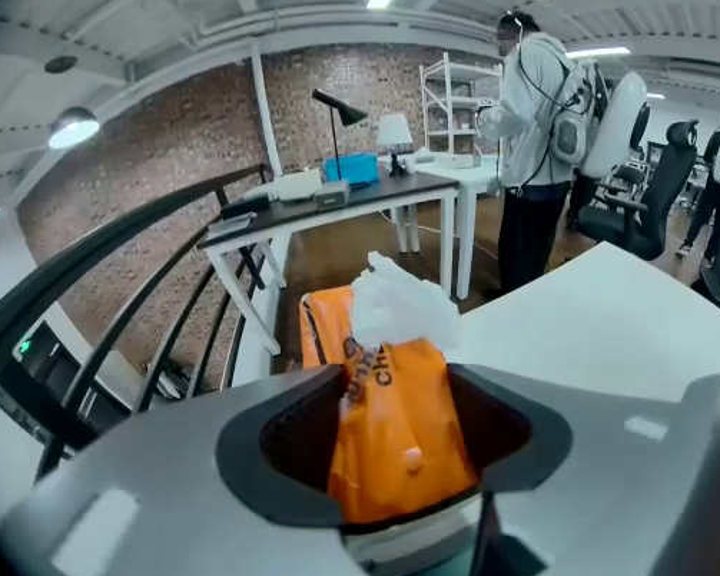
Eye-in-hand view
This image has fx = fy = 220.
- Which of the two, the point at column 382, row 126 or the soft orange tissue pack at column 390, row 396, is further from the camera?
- The point at column 382, row 126.
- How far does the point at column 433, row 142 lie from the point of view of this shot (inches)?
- 95.9 in.
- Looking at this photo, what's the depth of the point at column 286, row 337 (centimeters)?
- 126.8 cm.
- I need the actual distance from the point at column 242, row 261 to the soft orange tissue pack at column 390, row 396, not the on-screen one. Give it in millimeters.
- 1460 mm.
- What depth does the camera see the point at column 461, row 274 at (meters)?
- 1.123 m.
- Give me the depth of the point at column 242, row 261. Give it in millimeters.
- 1334 mm.
